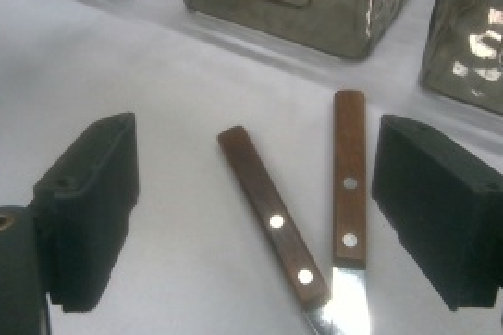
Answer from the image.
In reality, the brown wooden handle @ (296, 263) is 1.3 cm wide.
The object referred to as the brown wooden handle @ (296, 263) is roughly 9.5 cm long.
